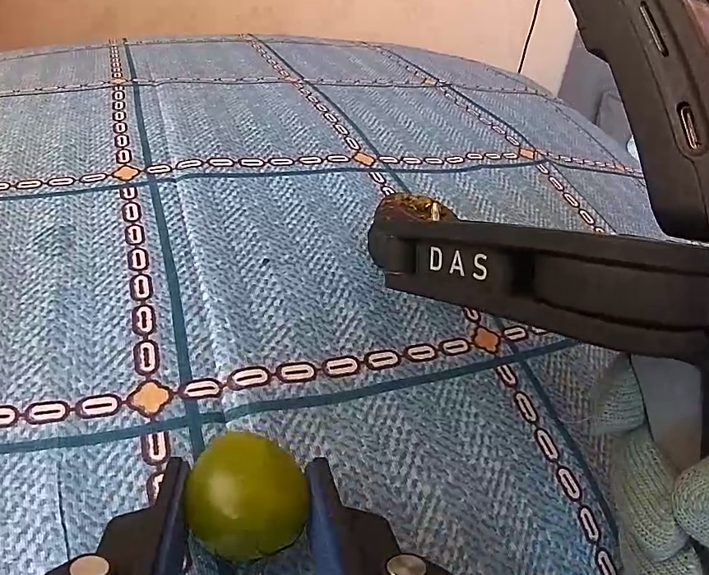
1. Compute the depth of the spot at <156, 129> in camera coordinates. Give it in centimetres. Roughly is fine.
26 cm.
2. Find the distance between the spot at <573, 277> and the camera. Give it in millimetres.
94 mm.
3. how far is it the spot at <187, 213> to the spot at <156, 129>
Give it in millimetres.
80 mm.
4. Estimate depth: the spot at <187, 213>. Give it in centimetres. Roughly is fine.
21 cm.
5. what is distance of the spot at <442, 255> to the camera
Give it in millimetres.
123 mm.
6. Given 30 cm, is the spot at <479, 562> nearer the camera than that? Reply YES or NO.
YES.
